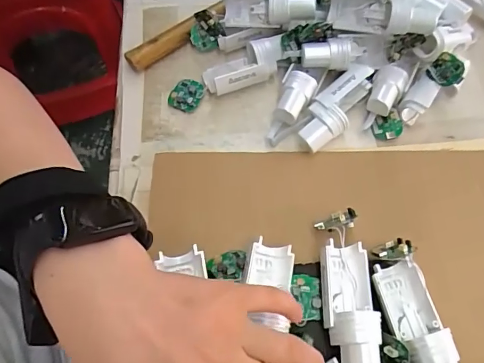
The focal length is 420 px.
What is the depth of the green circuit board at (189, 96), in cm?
39.6
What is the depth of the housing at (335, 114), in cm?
37.9
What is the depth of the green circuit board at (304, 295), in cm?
30.1
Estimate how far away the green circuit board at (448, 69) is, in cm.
38.1
